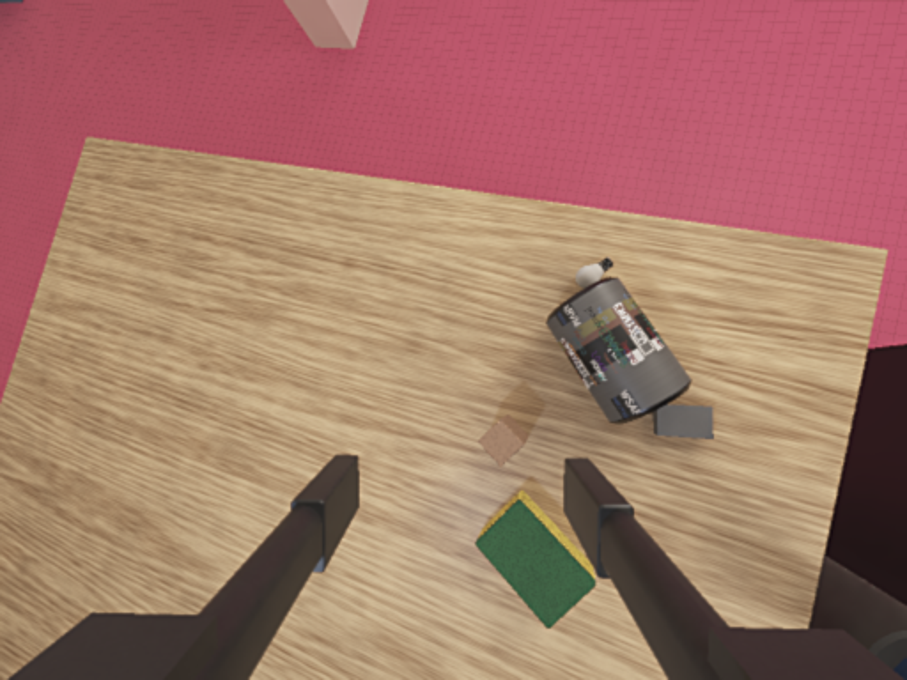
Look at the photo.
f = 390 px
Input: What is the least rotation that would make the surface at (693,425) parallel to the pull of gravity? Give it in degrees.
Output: 90 deg
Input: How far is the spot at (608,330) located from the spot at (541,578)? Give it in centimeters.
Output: 22.0 cm
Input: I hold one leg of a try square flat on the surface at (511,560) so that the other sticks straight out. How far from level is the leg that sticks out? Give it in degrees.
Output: 90 deg
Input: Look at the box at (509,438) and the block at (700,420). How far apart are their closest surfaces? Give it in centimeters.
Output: 11.3 cm
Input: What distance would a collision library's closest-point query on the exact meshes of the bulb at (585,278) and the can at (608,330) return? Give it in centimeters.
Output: 0.6 cm
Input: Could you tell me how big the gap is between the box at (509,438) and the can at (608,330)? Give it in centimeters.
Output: 7.0 cm
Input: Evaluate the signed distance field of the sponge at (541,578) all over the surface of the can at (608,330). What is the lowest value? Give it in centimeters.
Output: 10.5 cm
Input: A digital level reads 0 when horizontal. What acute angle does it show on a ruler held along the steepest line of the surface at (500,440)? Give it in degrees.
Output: 1 deg
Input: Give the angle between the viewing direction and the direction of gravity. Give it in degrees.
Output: 16 deg
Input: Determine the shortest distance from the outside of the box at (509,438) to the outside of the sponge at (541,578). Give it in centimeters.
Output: 3.6 cm
